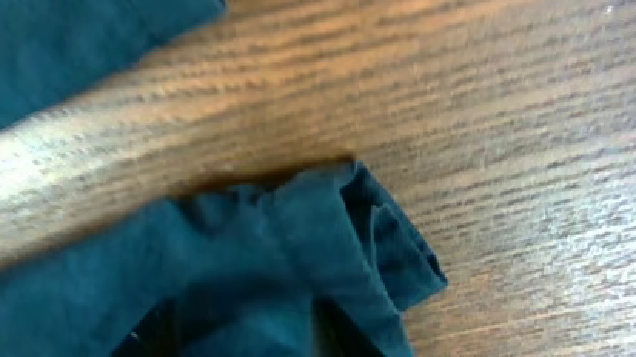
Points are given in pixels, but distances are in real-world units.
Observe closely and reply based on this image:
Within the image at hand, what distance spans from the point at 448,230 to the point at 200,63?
5.9cm

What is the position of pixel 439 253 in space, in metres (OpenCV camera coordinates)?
(0.024, 0.015, 0.106)

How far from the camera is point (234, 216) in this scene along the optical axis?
0.10 metres

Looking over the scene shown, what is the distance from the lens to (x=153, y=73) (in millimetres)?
90

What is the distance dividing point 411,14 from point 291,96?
0.085 ft

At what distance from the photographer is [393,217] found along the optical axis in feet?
0.33

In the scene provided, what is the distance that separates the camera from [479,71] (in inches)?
3.72

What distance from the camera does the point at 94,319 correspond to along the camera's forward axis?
0.346 feet

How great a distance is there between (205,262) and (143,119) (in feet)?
0.10

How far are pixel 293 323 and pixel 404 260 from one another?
27mm

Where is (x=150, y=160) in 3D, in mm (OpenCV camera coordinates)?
(-33, -3, 96)

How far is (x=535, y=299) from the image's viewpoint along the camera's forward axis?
4.36 inches

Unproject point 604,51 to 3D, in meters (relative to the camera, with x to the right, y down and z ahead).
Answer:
(0.051, -0.023, 0.095)

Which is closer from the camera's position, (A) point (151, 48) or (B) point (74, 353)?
(A) point (151, 48)

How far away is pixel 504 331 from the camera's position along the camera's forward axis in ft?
0.37

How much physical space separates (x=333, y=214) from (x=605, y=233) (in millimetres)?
55

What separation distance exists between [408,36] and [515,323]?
6.4 cm

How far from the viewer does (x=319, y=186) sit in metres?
0.10

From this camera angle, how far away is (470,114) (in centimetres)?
9.7
